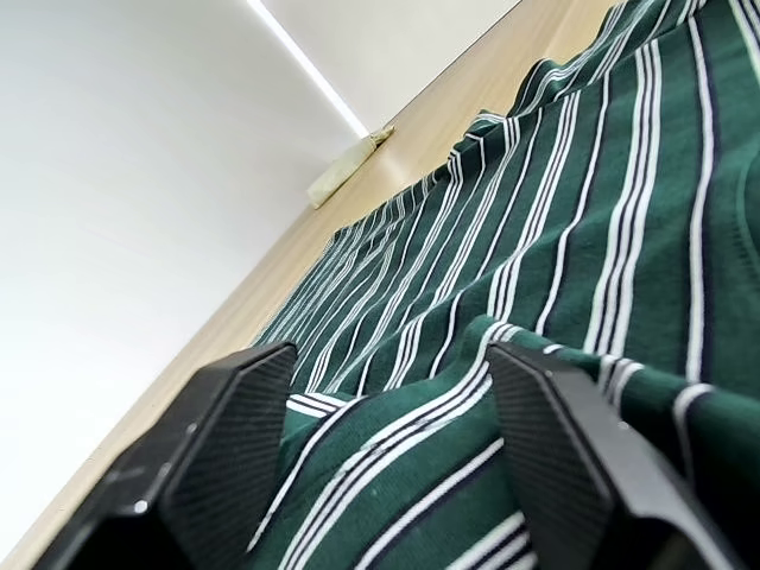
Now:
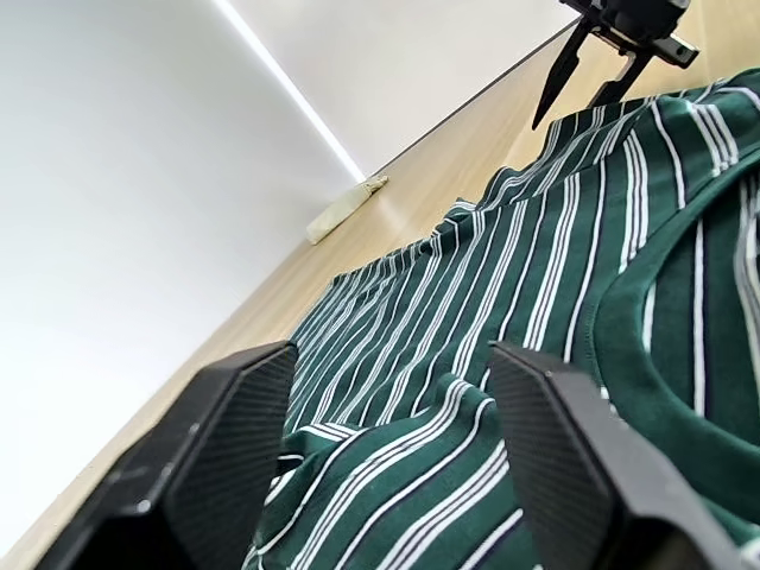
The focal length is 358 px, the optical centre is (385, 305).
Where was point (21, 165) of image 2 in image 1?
out of view
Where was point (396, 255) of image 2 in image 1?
[404, 194]
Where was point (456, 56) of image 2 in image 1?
out of view
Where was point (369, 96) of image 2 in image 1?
[369, 41]
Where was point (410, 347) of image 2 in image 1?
[425, 294]
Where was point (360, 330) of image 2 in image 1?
[362, 284]
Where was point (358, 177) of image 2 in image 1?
[361, 133]
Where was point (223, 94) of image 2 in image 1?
[209, 50]
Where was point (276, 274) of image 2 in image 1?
[279, 245]
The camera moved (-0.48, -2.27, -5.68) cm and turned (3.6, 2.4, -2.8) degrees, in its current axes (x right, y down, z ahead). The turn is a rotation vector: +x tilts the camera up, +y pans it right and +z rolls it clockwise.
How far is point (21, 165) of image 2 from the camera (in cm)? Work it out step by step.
In image 1: out of view, so can't triangulate
Estimated depth ≈ 58.4 cm
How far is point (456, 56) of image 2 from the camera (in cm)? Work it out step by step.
In image 1: out of view, so can't triangulate
Estimated depth ≈ 80.5 cm
